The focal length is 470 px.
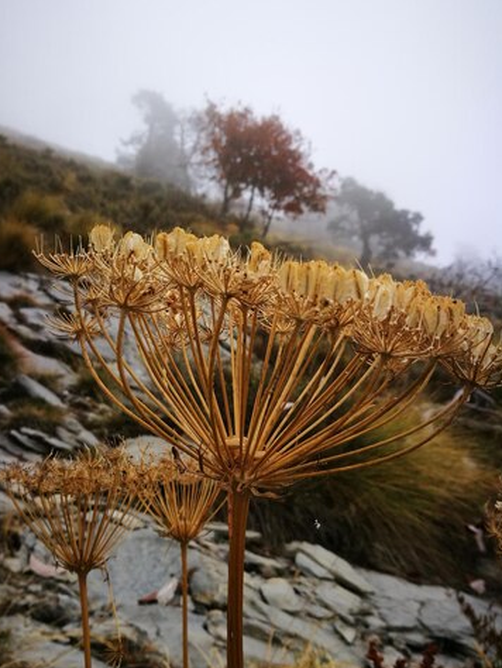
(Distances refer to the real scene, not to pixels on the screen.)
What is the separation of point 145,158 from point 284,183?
1922 inches

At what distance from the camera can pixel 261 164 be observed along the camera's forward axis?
77.9ft

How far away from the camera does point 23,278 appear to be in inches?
338

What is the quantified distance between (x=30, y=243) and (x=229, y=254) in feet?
27.8

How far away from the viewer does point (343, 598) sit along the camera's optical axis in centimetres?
388

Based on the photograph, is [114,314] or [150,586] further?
[150,586]

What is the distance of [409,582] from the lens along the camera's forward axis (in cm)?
455

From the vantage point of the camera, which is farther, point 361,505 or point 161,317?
point 361,505

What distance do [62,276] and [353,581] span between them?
153 inches

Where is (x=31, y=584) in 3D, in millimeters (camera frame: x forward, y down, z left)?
(2906, 1609, 1410)

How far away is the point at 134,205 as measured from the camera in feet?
55.7

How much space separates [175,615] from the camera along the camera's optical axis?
303 centimetres

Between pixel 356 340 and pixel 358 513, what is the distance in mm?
4467

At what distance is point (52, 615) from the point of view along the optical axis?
2710mm

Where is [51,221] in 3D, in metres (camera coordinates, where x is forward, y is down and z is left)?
(10.75, -2.49, 4.47)

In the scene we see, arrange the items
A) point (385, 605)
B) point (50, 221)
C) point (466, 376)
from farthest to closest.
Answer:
point (50, 221)
point (385, 605)
point (466, 376)

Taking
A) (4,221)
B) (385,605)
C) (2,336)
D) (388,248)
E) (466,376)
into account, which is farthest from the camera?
(388,248)

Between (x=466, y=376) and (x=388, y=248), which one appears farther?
(x=388, y=248)

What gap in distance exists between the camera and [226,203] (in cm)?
2308

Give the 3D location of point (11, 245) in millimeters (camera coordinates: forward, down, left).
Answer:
(8617, -1574, 4312)

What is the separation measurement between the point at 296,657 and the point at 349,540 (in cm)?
203

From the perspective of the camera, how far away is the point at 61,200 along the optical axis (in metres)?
13.5

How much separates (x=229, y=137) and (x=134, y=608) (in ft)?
78.9
